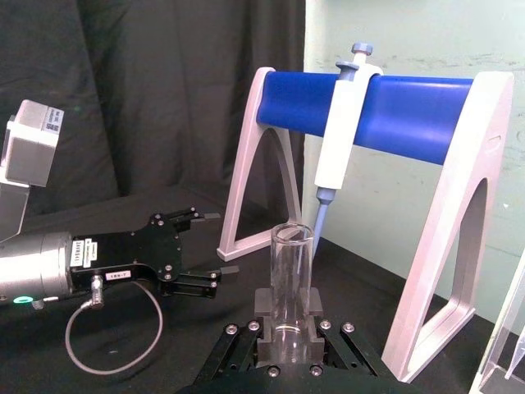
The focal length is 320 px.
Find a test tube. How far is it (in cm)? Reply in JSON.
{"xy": [285, 290], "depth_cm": 13.7}
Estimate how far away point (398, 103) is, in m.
0.290
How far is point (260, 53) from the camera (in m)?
0.749
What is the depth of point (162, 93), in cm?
68.1
